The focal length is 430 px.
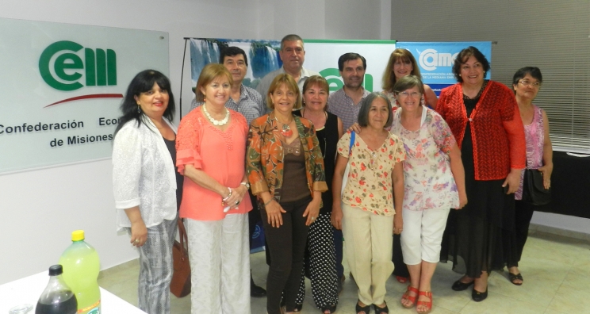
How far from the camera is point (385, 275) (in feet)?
8.61

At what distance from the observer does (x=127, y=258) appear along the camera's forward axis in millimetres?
3654

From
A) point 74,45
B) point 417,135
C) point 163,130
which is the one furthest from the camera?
point 74,45

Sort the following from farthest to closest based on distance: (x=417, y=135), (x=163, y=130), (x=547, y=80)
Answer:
1. (x=547, y=80)
2. (x=417, y=135)
3. (x=163, y=130)

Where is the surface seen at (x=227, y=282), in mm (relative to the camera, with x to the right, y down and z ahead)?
(-368, 691, 2381)

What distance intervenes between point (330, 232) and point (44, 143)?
2.07m

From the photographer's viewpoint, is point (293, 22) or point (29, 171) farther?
point (293, 22)

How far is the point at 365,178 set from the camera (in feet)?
8.22

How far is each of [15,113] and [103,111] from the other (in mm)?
596

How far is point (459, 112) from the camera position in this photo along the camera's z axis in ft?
9.00

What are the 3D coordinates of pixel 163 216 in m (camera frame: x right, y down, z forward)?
(-0.63, 0.29, 2.07)

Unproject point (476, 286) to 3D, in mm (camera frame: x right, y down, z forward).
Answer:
(1259, 901, 3010)

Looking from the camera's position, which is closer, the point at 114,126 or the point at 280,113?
the point at 280,113

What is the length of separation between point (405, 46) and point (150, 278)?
3.32 meters

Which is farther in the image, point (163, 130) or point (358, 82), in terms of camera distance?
point (358, 82)

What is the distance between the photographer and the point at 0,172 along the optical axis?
2830mm

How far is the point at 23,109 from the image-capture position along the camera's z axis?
2.90m

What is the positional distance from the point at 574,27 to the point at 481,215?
2493 millimetres

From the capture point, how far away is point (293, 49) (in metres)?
3.21

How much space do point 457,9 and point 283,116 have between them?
3374mm

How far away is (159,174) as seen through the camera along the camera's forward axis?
204cm

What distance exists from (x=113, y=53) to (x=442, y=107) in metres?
2.46

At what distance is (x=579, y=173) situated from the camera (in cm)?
385
